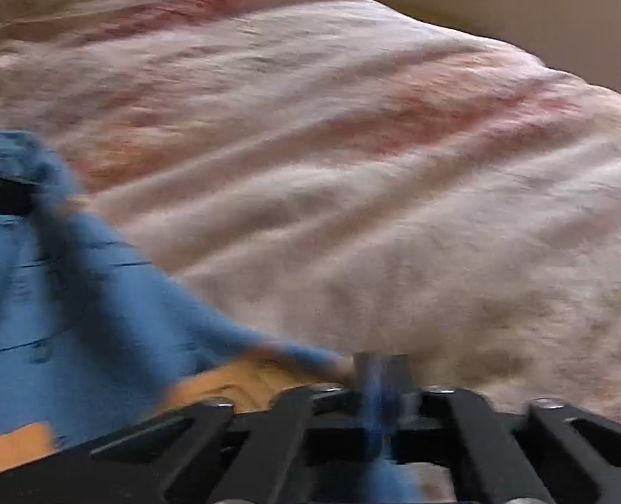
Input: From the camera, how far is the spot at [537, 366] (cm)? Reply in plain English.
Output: As far as I can tell, the spot at [537, 366] is 14.6 cm from the camera.
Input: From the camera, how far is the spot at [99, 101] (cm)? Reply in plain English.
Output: As far as I can tell, the spot at [99, 101] is 28.5 cm from the camera.
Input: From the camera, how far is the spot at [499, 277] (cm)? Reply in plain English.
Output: As far as I can tell, the spot at [499, 277] is 17.1 cm from the camera.
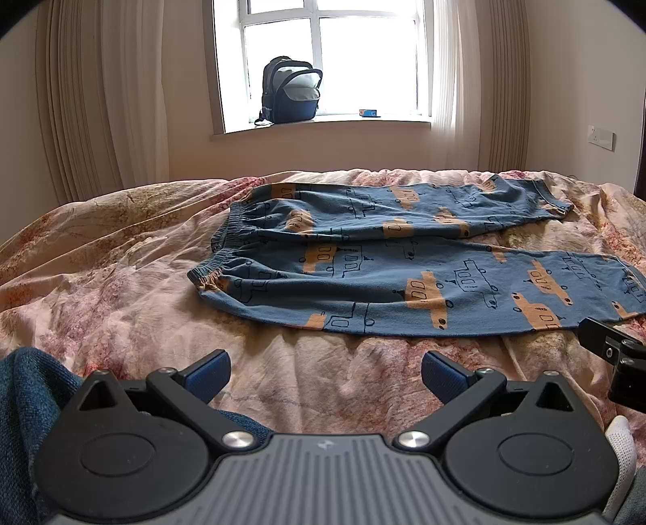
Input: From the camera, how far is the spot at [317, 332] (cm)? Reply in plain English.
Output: As far as I can tell, the spot at [317, 332] is 27.5 cm from the camera.
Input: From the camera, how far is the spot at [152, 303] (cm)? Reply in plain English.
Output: As far as I can tell, the spot at [152, 303] is 31.7 cm from the camera.
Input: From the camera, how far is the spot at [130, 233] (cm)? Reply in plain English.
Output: As far as I can tell, the spot at [130, 233] is 45.7 cm from the camera.
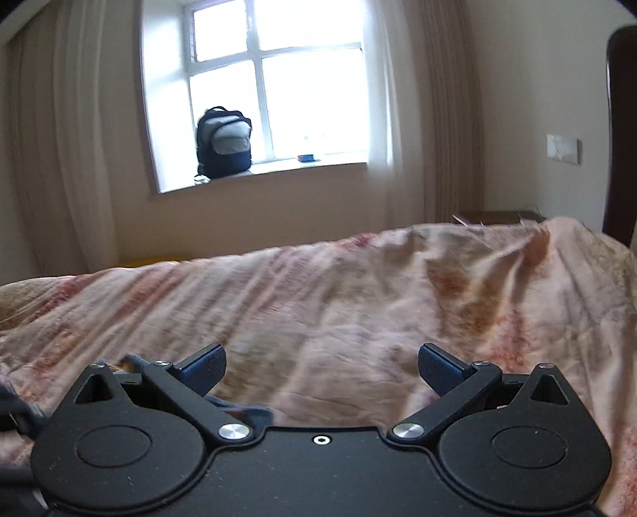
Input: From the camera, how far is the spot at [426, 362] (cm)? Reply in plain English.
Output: As far as I can tell, the spot at [426, 362] is 12.0 cm from the camera.
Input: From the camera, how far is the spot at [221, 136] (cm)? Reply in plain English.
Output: As far as I can tell, the spot at [221, 136] is 148.5 cm from the camera.
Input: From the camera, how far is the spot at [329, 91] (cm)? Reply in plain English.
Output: As far as I can tell, the spot at [329, 91] is 183.6 cm from the camera.
